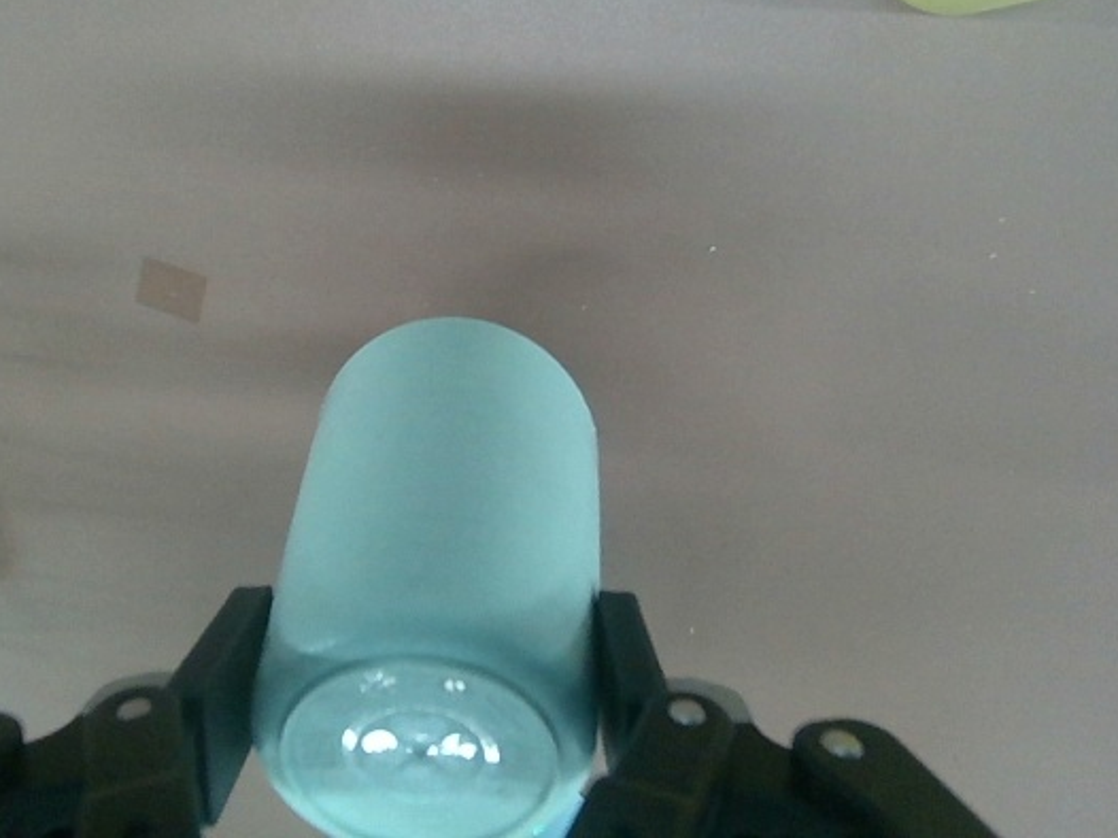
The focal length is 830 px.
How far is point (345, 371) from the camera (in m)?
0.199
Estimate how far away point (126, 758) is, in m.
0.103
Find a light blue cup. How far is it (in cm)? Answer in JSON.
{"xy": [426, 705], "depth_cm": 12.3}
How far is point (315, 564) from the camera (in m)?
0.138
